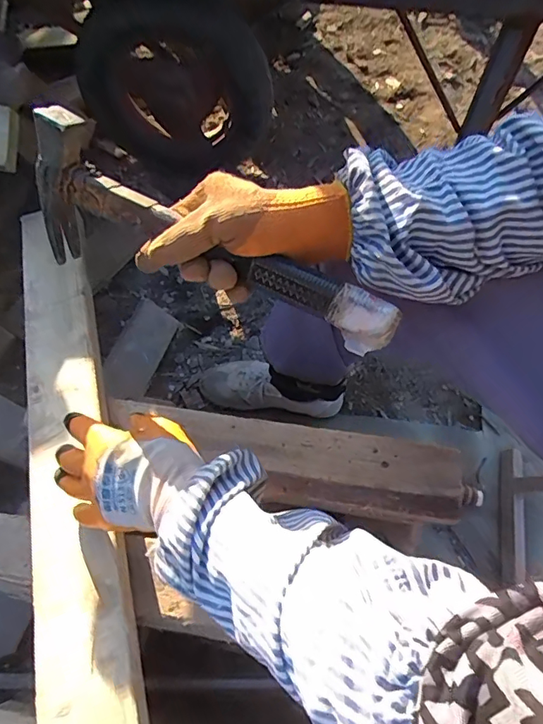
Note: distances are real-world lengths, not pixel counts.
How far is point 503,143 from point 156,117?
3.142 ft

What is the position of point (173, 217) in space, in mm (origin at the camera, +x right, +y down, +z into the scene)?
(-83, -122, 411)

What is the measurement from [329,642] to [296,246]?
0.920ft

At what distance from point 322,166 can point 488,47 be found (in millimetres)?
549

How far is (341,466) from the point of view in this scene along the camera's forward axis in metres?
0.574

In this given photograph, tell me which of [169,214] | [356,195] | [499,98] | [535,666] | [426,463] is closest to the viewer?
[535,666]

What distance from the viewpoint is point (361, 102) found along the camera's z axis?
1226mm

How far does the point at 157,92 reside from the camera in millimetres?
1021

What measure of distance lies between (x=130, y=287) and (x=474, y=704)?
39.69 inches

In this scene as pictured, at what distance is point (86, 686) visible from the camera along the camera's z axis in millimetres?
424

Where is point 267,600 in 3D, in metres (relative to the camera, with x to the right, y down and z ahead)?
(-0.003, 0.151, 0.306)

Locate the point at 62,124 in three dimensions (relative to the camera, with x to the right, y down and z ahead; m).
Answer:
(-0.171, -0.194, 0.396)

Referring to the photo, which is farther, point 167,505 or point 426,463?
point 426,463

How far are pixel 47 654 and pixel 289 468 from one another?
0.300 m

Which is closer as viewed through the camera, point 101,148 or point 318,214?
point 318,214

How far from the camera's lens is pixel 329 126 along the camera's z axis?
1218 mm

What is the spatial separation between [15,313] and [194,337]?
35.8 cm

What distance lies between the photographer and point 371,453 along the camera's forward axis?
1.900 ft

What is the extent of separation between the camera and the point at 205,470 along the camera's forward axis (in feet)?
1.236

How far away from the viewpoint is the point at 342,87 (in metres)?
1.259

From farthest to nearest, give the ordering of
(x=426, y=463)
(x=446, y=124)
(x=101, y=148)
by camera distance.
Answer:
(x=101, y=148), (x=446, y=124), (x=426, y=463)

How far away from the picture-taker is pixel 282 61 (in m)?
1.260
